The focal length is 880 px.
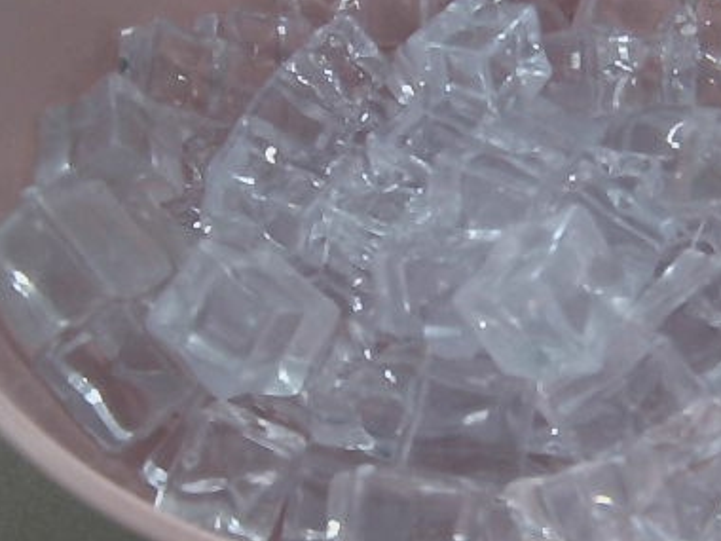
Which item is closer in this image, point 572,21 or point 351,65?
point 351,65

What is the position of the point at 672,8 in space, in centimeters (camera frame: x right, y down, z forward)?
(7.8, -6.6, 21.8)

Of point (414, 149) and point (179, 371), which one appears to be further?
point (414, 149)

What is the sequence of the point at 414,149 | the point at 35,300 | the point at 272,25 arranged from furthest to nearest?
the point at 272,25 → the point at 414,149 → the point at 35,300

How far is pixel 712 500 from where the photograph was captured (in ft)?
0.428

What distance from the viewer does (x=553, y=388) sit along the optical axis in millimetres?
154

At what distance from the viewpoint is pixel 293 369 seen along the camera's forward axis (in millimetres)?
159

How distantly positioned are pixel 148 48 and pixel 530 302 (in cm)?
10.4

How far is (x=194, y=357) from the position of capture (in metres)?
0.156

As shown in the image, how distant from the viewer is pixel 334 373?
16.1cm

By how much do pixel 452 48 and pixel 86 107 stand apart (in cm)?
7.9

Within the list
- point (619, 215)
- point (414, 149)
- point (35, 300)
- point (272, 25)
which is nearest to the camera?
point (35, 300)

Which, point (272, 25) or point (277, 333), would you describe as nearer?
point (277, 333)

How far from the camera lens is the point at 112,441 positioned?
14.8cm

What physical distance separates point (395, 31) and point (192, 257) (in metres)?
0.099

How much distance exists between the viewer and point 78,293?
15.5 cm

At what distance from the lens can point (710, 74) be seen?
8.27 inches

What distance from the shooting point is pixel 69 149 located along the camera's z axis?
185 mm

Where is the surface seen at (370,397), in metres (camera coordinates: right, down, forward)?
(0.002, 0.023, 0.157)

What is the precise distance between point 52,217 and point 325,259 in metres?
0.051

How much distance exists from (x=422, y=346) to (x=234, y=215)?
2.01 inches

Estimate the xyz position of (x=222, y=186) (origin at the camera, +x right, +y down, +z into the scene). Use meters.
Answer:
(-0.029, -0.018, 0.191)
